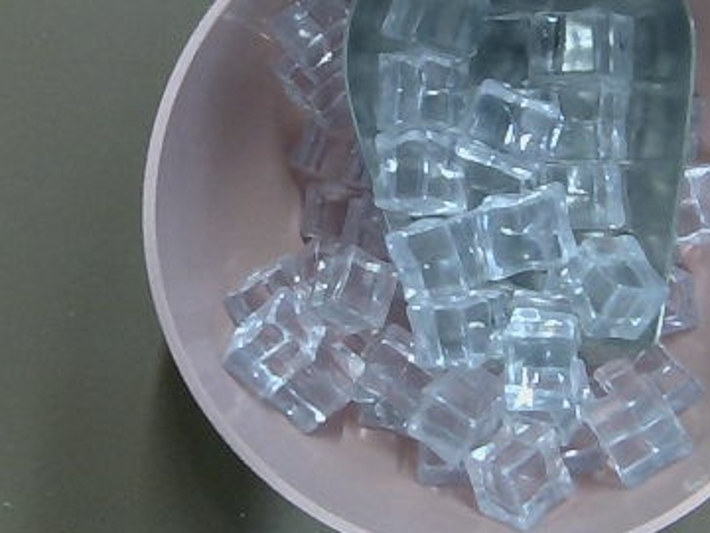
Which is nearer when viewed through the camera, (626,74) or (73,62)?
(626,74)

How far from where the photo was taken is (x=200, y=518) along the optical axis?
0.35 metres

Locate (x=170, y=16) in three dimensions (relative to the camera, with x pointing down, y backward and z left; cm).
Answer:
(-9.9, -35.9, 7.3)

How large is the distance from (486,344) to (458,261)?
1.04 inches

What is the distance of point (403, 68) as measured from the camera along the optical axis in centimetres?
27.3

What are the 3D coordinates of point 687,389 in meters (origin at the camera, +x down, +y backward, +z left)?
(0.039, -0.290, -0.106)

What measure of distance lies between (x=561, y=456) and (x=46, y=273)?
20.4 centimetres

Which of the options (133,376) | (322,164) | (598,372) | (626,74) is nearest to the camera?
(626,74)

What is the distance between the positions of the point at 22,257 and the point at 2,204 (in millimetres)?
22

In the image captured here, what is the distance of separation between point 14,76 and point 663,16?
244 millimetres

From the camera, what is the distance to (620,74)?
0.27 meters

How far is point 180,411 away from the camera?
0.35 metres

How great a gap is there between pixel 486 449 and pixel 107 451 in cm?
15.3

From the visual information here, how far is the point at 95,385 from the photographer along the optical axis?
35.4 centimetres

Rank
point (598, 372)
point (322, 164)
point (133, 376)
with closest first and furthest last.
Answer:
point (598, 372), point (322, 164), point (133, 376)

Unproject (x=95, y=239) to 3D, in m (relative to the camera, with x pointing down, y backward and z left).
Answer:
(-0.010, -0.356, 0.100)

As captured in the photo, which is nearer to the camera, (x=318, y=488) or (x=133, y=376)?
(x=318, y=488)

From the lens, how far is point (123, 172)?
35.7cm

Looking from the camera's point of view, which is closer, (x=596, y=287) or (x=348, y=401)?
(x=596, y=287)

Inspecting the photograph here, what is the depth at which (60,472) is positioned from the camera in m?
0.35

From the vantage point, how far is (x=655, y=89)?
262 mm

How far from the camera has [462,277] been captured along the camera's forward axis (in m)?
0.27

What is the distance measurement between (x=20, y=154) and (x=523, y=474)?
224 mm
